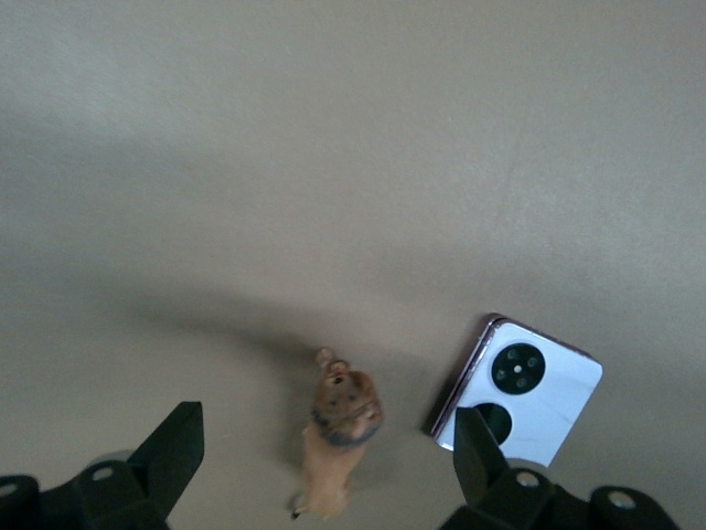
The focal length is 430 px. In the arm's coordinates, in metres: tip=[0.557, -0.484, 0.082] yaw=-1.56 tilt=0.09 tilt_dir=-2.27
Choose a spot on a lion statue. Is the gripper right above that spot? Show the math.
Lion statue: at (343, 411)
Where the gripper would land: (329, 390)
Gap right in the image: about 0.006 m
Gap up in the image: about -0.006 m
Image right, in the arm's axes = (cos(yaw), sin(yaw)) = (cos(-1.56), sin(-1.56)) = (0.011, -1.000)
Image up, in the arm's axes = (-sin(yaw), cos(yaw)) = (1.000, 0.011)
Move = gap right * image right + gap up * image up = 0.006 * (0.011, -1.000) + (-0.006) * (1.000, 0.011) = (-0.006, -0.006) m
Goal = tip + move = (0.557, -0.484) + (-0.006, -0.006) = (0.551, -0.490) m
Distance to move = sqrt((-0.006)^2 + (-0.006)^2) = 0.008 m
Lined up (within 0.02 m)? 0.008 < 0.02, so yes
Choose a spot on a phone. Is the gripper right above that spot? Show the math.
Phone: at (528, 388)
Where the gripper would land: (329, 390)
Gap right in the image: about 0.115 m
Gap up in the image: about -0.020 m
Image right, in the arm's axes = (cos(yaw), sin(yaw)) = (cos(-1.56), sin(-1.56)) = (0.011, -1.000)
Image up, in the arm's axes = (-sin(yaw), cos(yaw)) = (1.000, 0.011)
Move = gap right * image right + gap up * image up = 0.115 * (0.011, -1.000) + (-0.020) * (1.000, 0.011) = (-0.019, -0.115) m
Goal = tip + move = (0.557, -0.484) + (-0.019, -0.115) = (0.538, -0.599) m
Distance to move = sqrt((-0.019)^2 + (-0.115)^2) = 0.117 m
Lined up (within 0.02 m)? 0.117 >= 0.02, so no
